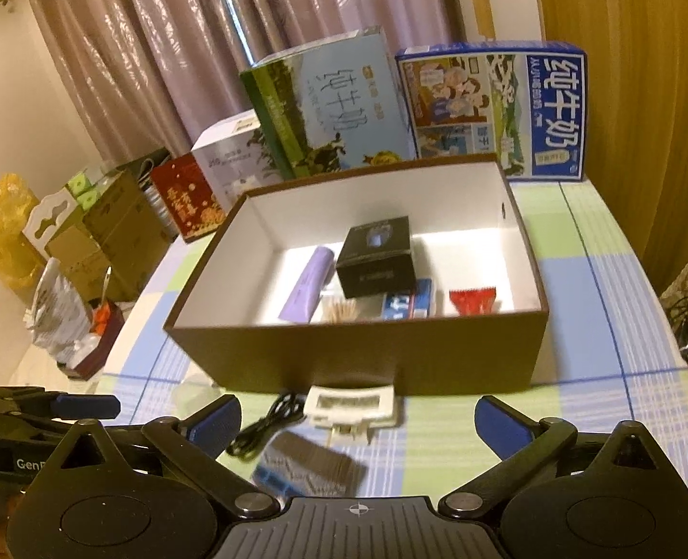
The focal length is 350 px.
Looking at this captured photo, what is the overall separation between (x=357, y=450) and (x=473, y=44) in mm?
549

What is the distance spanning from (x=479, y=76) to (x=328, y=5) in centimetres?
98.4

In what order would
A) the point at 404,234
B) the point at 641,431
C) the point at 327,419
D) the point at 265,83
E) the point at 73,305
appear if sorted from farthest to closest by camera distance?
the point at 73,305 → the point at 265,83 → the point at 404,234 → the point at 327,419 → the point at 641,431

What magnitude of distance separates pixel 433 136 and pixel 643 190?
50.5cm

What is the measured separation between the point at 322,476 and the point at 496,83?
1.739 feet

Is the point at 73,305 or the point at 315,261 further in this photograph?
the point at 73,305

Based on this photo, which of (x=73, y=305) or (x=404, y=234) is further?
(x=73, y=305)

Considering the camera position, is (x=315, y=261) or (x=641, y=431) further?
(x=315, y=261)

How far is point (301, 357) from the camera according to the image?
307 mm

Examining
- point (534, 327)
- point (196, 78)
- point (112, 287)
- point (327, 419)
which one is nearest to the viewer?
point (534, 327)

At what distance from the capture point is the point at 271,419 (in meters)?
0.34

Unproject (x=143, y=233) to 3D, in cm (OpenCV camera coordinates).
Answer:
(-80.6, -19.9, 127.9)

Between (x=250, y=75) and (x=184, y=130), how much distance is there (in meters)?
1.25

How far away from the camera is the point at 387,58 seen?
409 mm

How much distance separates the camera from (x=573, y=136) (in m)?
0.44

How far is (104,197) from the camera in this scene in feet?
3.52

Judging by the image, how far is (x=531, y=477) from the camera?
0.196 ft

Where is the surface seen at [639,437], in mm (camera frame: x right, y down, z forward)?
(73, 37, 59)

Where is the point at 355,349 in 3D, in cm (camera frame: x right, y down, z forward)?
(0.9, 5.5, 28.2)

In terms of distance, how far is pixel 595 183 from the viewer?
1.909 feet

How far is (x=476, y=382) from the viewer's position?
29.4cm

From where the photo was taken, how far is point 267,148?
52.3cm

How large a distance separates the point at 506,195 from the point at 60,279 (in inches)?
50.66
